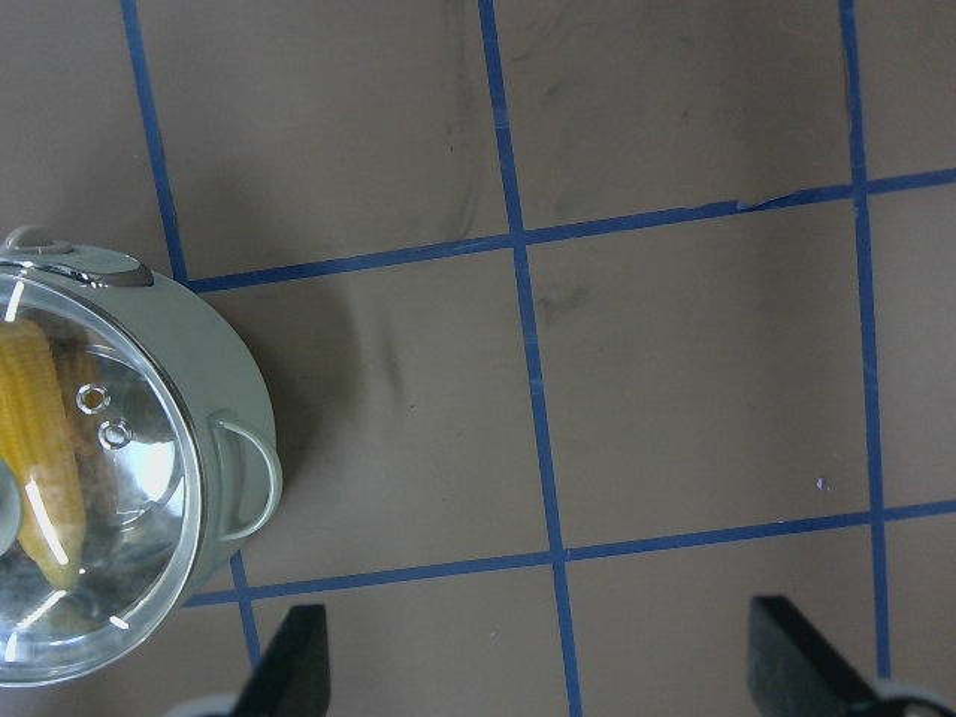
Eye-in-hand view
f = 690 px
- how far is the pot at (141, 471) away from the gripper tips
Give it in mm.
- 397 mm
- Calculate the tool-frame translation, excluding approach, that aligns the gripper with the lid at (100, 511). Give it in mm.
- 268 mm to the left; 72 mm down
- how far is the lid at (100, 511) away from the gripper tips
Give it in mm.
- 406 mm
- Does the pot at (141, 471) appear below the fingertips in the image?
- no
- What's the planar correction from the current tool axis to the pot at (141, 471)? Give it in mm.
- 245 mm to the left; 47 mm down
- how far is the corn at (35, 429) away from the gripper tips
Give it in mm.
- 397 mm
